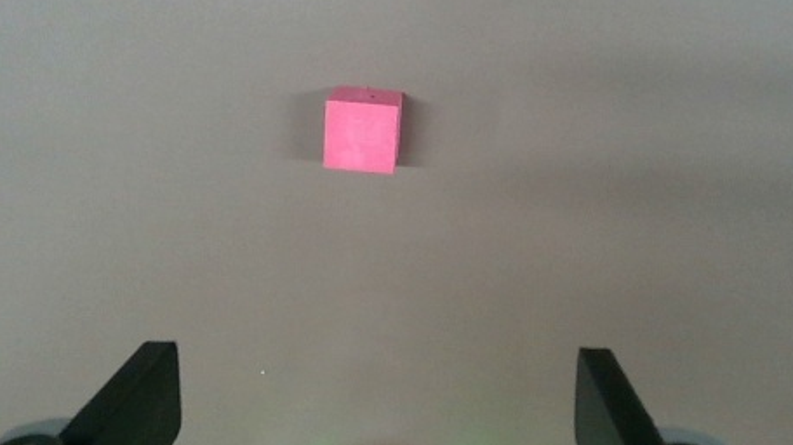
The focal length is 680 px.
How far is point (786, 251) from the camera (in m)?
0.64
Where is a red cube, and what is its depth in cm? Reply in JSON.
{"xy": [362, 131], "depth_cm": 56.0}
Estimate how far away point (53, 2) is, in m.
0.60
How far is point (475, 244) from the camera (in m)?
0.65
